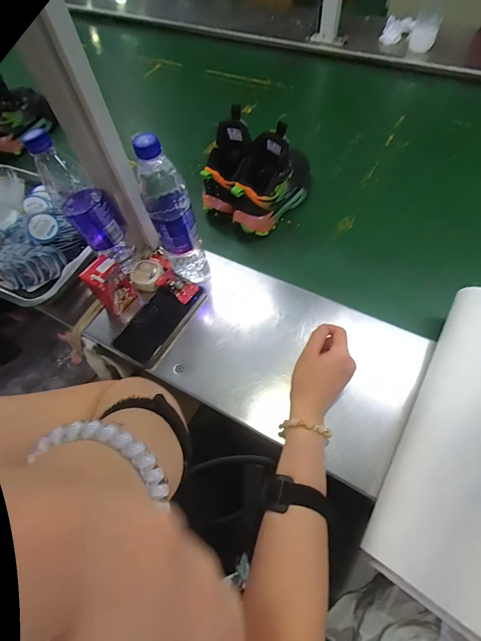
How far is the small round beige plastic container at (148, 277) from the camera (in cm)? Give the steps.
Edge pixels: (129, 274), (162, 274)
Physical size ~ 5.7 cm
Size in pixels = 162 - 129 = 33 px
Focal length ~ 320 px
Depth = focal length * physical size / size in pixels = 320 * 5.7 / 33 = 55.3 cm
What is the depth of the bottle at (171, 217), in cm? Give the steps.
Edge pixels: (142, 133), (198, 284)
Physical size ~ 23.6 cm
Size in pixels = sqrt((198 - 142)**2 + (284 - 133)**2) = 161 px
Depth = focal length * physical size / size in pixels = 320 * 23.6 / 161 = 46.9 cm
